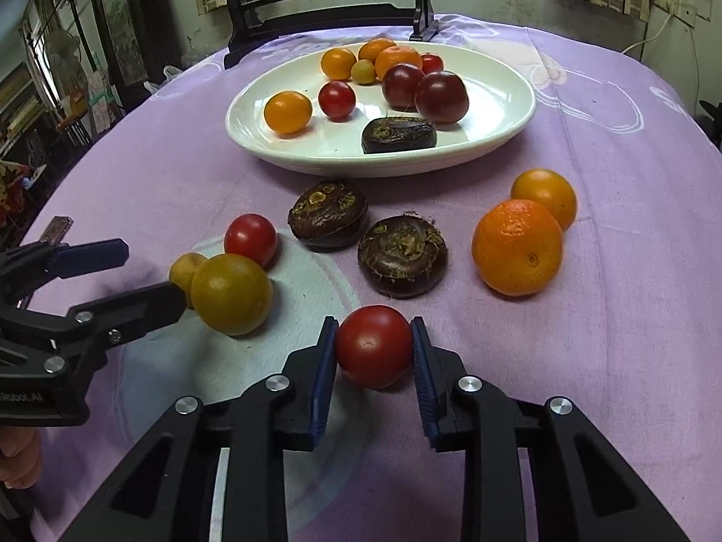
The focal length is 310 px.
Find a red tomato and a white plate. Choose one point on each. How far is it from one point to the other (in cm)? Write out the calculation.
Red tomato: pixel (374, 345), depth ≈ 10.2 cm
White plate: pixel (501, 108), depth ≈ 21.9 cm
Difference across the image ≈ 18.3 cm
Depth difference = 21.9 - 10.2 = 11.7 cm
Straight-line distance = √(difference across the image² + depth difference²) = √(18.3² + 11.7²) = 21.7 cm
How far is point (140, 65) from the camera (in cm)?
101.4
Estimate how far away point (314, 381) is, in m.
0.080
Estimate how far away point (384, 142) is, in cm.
15.8
